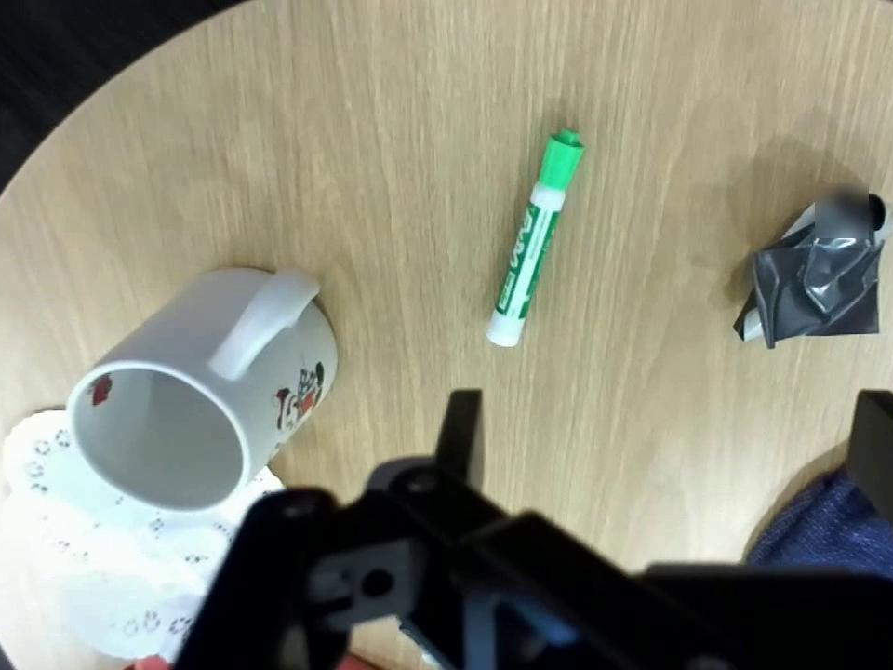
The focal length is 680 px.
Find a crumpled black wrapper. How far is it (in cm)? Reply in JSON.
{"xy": [819, 288], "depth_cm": 32.7}
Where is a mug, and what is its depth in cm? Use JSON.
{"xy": [193, 327], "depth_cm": 31.5}
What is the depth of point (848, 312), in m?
0.33
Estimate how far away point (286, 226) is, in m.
0.37
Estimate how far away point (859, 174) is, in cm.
33.7
